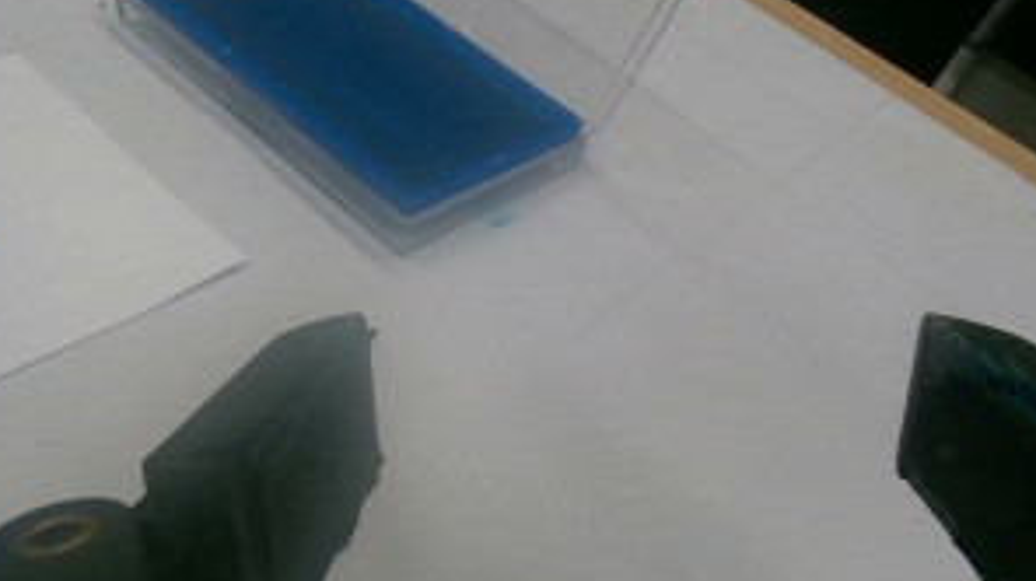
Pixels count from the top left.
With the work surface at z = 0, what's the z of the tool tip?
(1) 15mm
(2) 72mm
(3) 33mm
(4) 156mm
(2) 72mm

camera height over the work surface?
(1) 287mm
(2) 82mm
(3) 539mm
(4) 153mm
(4) 153mm

